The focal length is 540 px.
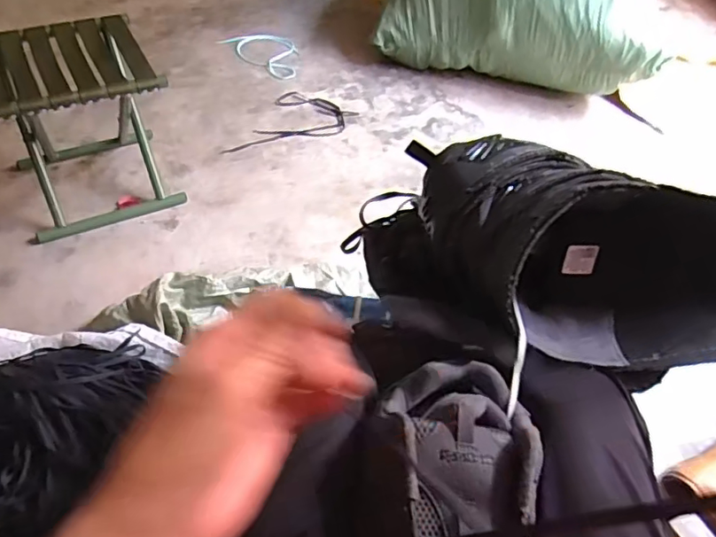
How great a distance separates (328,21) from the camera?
1.771m

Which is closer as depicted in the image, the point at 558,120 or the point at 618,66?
the point at 618,66

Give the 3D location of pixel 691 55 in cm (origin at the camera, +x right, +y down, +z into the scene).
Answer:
(113.4, -72.9, 193.4)

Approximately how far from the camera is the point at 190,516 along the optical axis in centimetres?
21.1

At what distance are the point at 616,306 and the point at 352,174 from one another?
91.9cm

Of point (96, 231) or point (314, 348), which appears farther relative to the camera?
point (96, 231)

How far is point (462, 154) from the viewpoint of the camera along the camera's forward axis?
0.509 m

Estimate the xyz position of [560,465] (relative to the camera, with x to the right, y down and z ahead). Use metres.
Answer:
(0.136, 0.134, 0.377)

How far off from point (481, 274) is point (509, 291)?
0.046 m

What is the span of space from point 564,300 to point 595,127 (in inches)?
49.57

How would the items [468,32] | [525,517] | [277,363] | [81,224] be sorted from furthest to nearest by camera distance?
[468,32] > [81,224] > [525,517] > [277,363]

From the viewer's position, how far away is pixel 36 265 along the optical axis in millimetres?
1003

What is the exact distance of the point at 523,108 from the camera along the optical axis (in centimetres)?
159.4

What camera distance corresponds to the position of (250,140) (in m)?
1.336

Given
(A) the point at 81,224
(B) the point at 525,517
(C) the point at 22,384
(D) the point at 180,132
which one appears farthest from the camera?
(D) the point at 180,132

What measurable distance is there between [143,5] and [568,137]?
136.2 centimetres

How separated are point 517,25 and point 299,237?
33.25 inches

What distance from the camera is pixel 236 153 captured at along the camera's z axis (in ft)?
4.276

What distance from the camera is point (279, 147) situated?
1.319 meters

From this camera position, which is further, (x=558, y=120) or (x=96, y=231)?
(x=558, y=120)

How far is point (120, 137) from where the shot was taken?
48.06 inches

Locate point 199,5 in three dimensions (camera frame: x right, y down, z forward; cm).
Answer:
(-55.6, -92.1, 184.5)

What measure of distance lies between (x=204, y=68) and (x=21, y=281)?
2.744 feet
